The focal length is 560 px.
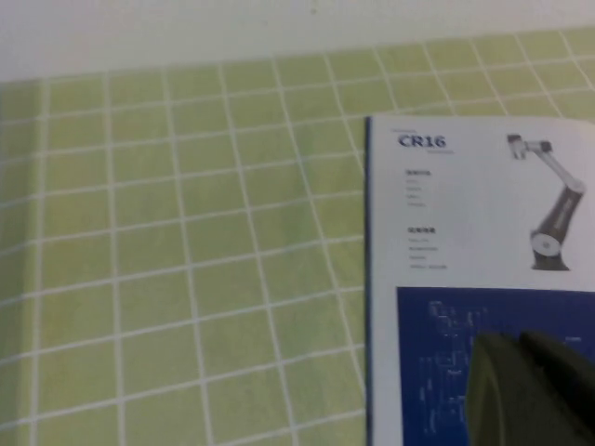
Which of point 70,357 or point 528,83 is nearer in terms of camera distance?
point 70,357

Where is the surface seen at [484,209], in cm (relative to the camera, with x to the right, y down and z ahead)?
(16.2, -1.8, 48.0)

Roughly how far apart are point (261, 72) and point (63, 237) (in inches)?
9.82

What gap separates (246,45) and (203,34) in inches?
1.76

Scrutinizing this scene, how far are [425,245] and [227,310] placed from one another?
0.551 feet

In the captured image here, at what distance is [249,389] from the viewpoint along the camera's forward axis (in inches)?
14.53

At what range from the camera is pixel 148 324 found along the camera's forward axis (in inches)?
15.32

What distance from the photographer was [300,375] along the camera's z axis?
37.8cm

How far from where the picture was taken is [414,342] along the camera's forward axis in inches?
15.69

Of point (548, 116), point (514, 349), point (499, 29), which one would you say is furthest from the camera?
point (499, 29)

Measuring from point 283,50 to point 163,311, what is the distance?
0.994 feet

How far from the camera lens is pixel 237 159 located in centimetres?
48.6

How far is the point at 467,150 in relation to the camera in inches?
20.41

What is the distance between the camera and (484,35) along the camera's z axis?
0.617 metres

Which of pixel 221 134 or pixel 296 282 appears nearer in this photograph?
pixel 296 282

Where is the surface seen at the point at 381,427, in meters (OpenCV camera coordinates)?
(0.056, 0.127, 0.363)

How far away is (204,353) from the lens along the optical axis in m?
0.381

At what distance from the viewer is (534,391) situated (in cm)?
8.5

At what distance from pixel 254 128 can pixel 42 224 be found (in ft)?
0.639

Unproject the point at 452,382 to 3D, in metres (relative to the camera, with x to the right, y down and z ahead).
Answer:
(0.108, 0.104, 0.384)

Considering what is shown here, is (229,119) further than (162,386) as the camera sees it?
Yes

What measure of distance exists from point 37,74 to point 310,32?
0.846 feet

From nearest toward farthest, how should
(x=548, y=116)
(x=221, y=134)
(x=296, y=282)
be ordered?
(x=296, y=282), (x=221, y=134), (x=548, y=116)
